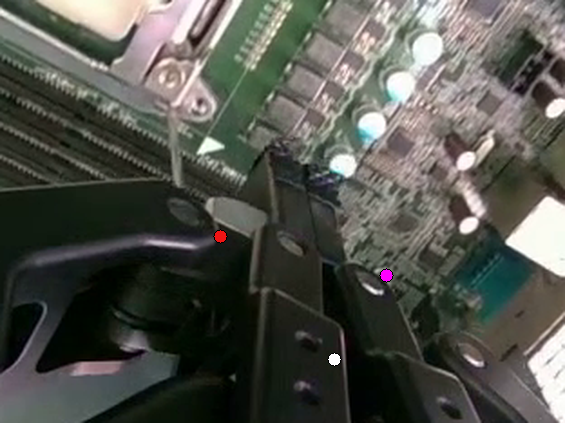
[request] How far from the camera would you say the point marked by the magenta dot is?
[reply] ~242 millimeters.
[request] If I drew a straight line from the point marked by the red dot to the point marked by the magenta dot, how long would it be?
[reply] ~132 millimeters.
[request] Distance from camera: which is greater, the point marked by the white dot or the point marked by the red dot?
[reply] The point marked by the red dot.
